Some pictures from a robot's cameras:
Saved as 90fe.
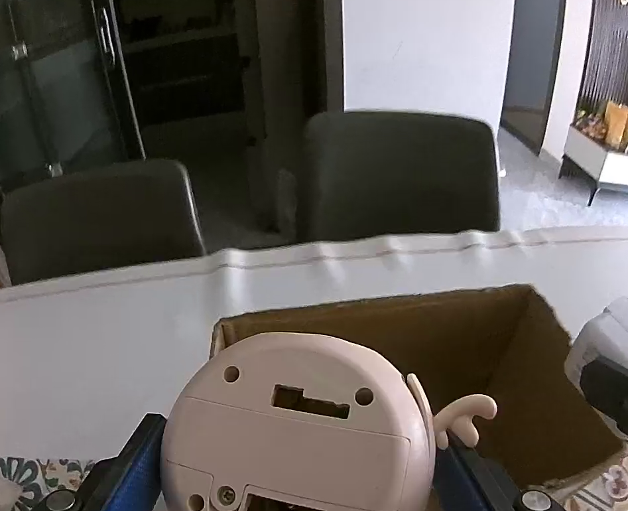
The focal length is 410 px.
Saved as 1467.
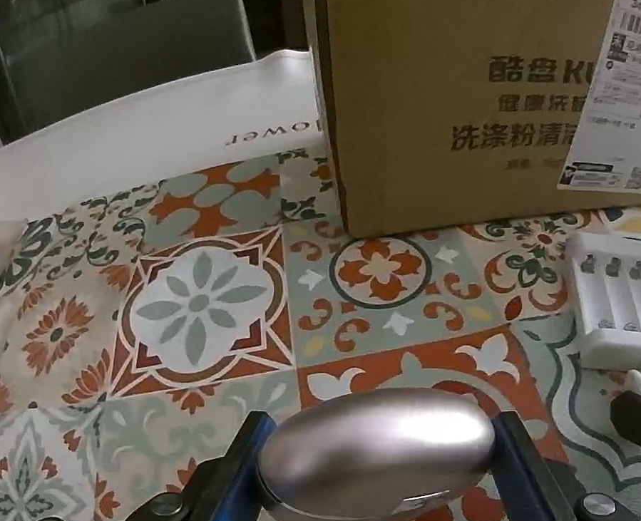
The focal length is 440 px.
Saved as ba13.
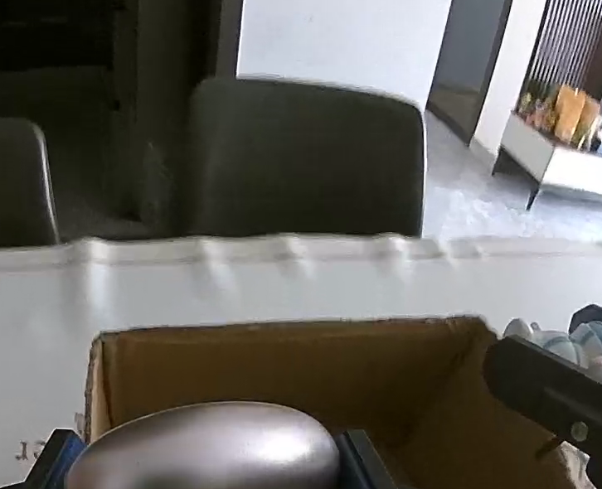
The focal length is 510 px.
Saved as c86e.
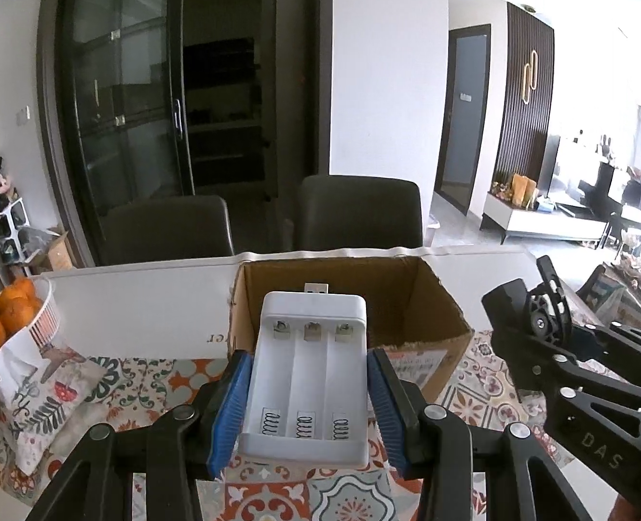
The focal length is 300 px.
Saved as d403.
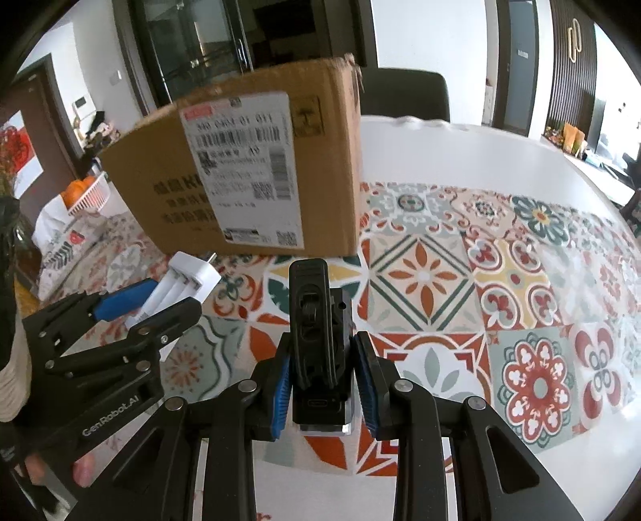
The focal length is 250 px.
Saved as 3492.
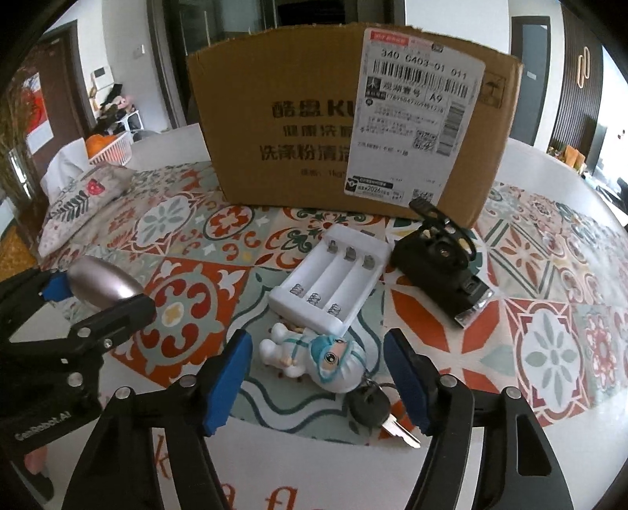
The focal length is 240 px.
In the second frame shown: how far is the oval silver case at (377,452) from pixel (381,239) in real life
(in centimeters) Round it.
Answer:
16 cm
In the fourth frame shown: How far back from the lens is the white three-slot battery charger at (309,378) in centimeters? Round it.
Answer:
11 cm
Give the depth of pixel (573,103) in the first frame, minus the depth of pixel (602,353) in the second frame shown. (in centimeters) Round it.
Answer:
203 cm
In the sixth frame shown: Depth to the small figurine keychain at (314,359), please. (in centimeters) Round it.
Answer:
10 cm
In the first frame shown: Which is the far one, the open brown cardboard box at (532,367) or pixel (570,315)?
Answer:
pixel (570,315)
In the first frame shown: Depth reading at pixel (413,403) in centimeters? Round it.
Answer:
9 cm
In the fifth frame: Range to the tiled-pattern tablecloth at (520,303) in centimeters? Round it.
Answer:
16 cm
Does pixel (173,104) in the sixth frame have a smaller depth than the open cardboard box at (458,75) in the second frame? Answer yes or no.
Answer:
no
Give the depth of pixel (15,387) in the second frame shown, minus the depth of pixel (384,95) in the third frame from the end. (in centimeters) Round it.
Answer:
-107 cm
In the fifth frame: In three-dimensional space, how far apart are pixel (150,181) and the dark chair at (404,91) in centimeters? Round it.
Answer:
68 cm
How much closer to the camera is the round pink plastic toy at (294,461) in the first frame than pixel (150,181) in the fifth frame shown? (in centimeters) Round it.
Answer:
8 cm
